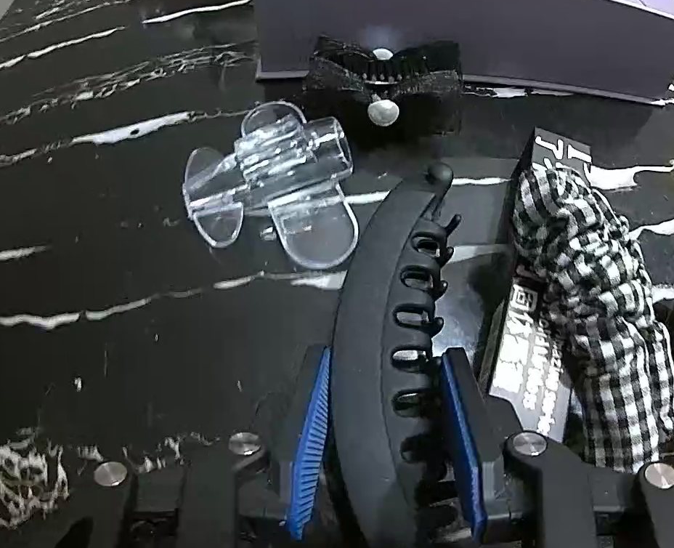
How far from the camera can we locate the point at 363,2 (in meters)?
0.15

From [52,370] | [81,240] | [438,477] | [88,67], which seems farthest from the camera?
[88,67]

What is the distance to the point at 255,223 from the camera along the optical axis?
0.507ft

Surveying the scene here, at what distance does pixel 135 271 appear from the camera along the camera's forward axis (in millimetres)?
147

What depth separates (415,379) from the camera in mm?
112

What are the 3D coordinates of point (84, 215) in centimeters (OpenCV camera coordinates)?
(-10.1, -2.1, 15.7)

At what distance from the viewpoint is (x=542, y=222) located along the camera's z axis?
0.11 metres

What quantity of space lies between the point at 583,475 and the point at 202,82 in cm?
20.7

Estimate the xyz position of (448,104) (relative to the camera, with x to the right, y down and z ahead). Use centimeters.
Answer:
(4.1, -6.3, 15.3)

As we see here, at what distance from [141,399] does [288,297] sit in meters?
0.06

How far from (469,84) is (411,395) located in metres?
0.15

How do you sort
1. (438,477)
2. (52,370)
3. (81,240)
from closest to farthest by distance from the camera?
(438,477) < (52,370) < (81,240)

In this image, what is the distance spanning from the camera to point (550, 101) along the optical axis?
188mm

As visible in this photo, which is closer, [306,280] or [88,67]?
[306,280]

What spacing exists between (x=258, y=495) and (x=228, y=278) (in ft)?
0.28

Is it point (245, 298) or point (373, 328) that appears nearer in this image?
point (373, 328)

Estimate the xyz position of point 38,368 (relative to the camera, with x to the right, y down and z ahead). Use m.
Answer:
(-0.106, 0.035, 0.130)

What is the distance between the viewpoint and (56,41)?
215 millimetres

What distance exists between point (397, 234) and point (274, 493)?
0.08 metres

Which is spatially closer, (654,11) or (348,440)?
(348,440)

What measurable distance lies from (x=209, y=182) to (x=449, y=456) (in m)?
0.11

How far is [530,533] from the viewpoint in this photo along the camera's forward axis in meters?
0.06

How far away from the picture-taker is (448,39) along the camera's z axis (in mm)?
170
